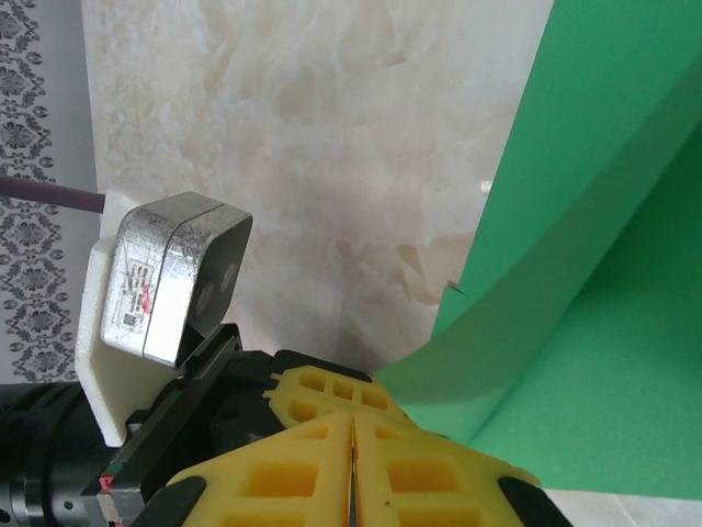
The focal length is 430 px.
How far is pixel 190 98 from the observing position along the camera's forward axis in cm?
28.4

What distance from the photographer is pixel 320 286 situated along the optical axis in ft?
0.665

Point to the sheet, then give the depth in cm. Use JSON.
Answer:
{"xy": [592, 275], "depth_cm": 11.1}

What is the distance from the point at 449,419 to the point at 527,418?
2.4 cm

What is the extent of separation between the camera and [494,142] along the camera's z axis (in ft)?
0.424

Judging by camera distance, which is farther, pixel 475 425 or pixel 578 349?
pixel 475 425

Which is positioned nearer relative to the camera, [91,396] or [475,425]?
[91,396]

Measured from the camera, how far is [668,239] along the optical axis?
9.8cm

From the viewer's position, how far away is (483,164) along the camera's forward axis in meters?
0.133

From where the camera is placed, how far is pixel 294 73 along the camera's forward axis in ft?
0.646

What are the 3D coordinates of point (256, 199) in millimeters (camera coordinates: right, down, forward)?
(-52, -38, 237)

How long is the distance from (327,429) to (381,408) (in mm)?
78

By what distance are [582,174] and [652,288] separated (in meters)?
0.033

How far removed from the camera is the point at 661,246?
9.9 cm

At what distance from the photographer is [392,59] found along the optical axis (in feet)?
0.504

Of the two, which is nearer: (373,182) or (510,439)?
(510,439)

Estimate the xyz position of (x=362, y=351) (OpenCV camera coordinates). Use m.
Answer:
(0.005, 0.036, 0.186)

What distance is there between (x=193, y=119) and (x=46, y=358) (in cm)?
47.3
